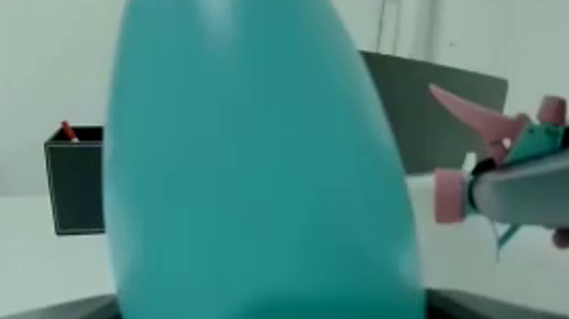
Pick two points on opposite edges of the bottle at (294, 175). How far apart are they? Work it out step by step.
Physical size ≈ 5.6 cm
Endpoints: (105, 209), (397, 158)
Apparent size = √((397 − 105)² + (209 − 158)²) = 296 px
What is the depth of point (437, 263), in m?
0.356
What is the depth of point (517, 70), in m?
0.882
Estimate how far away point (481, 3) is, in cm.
86.6
